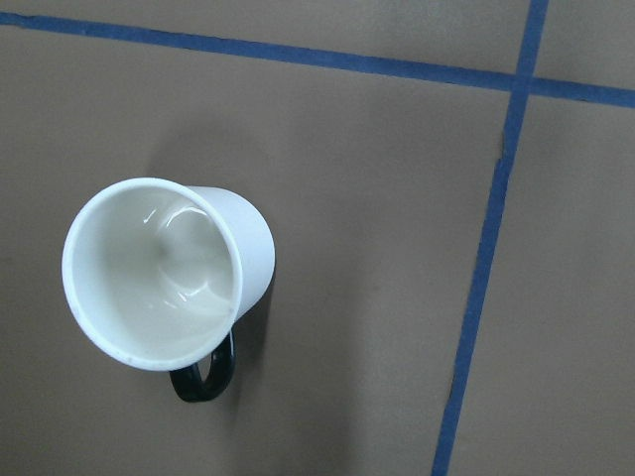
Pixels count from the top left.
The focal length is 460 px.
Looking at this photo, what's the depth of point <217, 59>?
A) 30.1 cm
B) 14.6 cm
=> A
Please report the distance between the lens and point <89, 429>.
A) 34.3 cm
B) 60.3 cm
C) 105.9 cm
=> A
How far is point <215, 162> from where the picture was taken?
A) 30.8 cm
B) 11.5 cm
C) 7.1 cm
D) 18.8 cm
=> A
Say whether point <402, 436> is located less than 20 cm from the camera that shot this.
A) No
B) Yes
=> A
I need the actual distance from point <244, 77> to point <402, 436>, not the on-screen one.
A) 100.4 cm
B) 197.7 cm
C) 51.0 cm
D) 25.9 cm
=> D
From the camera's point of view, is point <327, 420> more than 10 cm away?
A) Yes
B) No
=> A
